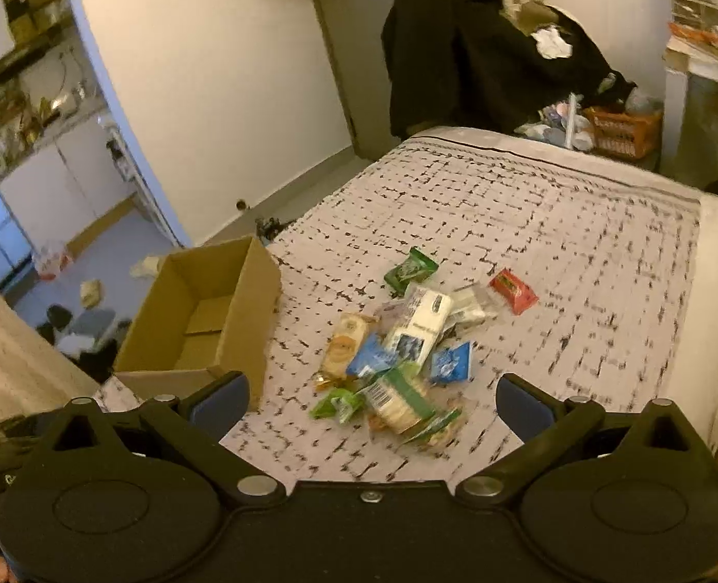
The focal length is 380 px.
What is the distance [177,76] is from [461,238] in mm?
1218

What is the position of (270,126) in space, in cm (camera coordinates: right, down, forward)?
(-37.2, -67.9, 146.5)

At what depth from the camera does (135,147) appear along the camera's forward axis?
3.811 feet

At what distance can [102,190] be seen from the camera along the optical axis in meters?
2.021

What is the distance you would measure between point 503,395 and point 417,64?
74.8 centimetres

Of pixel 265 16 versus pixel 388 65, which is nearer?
pixel 388 65

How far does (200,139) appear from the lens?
1286 millimetres

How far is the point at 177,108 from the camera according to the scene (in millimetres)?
1172

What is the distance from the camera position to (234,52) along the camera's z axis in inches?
47.95

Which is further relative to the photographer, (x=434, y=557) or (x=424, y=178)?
(x=424, y=178)

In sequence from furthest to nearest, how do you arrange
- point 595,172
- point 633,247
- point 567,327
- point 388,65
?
point 388,65 → point 595,172 → point 633,247 → point 567,327

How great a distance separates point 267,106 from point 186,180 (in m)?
0.444

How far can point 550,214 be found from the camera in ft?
1.599

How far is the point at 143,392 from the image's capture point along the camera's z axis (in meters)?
0.383

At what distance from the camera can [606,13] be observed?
2.039 ft

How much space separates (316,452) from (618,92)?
33.56 inches

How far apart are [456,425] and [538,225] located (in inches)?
12.31

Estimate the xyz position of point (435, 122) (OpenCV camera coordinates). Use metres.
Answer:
(0.165, -0.369, 0.777)

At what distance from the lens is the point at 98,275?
5.529 ft

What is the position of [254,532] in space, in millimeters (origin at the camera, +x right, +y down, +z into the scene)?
(-15, 35, 46)

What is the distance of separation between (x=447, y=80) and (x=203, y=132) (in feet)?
3.312

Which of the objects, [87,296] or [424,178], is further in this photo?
[87,296]

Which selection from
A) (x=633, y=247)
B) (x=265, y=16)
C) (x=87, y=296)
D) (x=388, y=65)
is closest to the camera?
(x=633, y=247)
